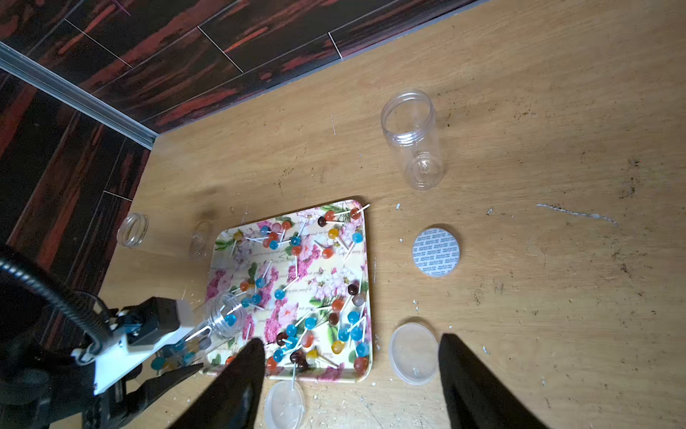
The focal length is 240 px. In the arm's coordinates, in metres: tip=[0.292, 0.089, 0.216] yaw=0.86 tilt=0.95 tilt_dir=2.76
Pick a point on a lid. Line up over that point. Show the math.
Lid: pixel (413, 350)
Spot straight below the gripper: (425, 335)
Offset right in the image ≈ -0.015 m
Offset up in the image ≈ -0.014 m
Image right, in the arm's axes = (cos(yaw), sin(yaw)) = (cos(0.86), sin(0.86)) = (0.652, 0.758)
Image up, in the arm's axes = (-sin(yaw), cos(yaw)) = (-0.758, 0.652)
Move = offset right * image right + offset up * image up = -0.015 * (0.652, 0.758) + (-0.014) * (-0.758, 0.652) = (0.001, -0.020) m
New position = tip + move = (0.292, 0.089) + (0.001, -0.020) = (0.293, 0.069) m
Distance to move = sqrt(0.001^2 + (-0.020)^2) = 0.02002 m
Lined up to begin with (within 0.02 m)? 0.02002 >= 0.02, so no
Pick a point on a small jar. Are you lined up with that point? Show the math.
Small jar: pixel (408, 113)
Spot straight below the gripper: (425, 335)
Offset right in the image ≈ 0.021 m, ignoring height (the point only appears left of the landing spot because of the viewpoint)
Offset up in the image ≈ 0.190 m
Image right, in the arm's axes = (cos(yaw), sin(yaw)) = (cos(0.86), sin(0.86)) = (0.652, 0.758)
Image up, in the arm's axes = (-sin(yaw), cos(yaw)) = (-0.758, 0.652)
Move = offset right * image right + offset up * image up = 0.021 * (0.652, 0.758) + 0.190 * (-0.758, 0.652) = (-0.130, 0.140) m
New position = tip + move = (0.292, 0.089) + (-0.130, 0.140) = (0.162, 0.229) m
Distance to move = sqrt((-0.130)^2 + 0.140^2) = 0.191 m
Lined up (within 0.02 m)? 0.191 >= 0.02, so no
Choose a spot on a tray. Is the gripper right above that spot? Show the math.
Tray: pixel (241, 260)
Spot straight below the gripper: (425, 335)
Offset right in the image ≈ -0.295 m
Offset up in the image ≈ 0.104 m
Image right, in the arm's axes = (cos(yaw), sin(yaw)) = (cos(0.86), sin(0.86)) = (0.652, 0.758)
Image up, in the arm's axes = (-sin(yaw), cos(yaw)) = (-0.758, 0.652)
Move = offset right * image right + offset up * image up = -0.295 * (0.652, 0.758) + 0.104 * (-0.758, 0.652) = (-0.271, -0.156) m
New position = tip + move = (0.292, 0.089) + (-0.271, -0.156) = (0.021, -0.067) m
Distance to move = sqrt((-0.271)^2 + (-0.156)^2) = 0.313 m
Lined up (within 0.02 m)? 0.313 >= 0.02, so no
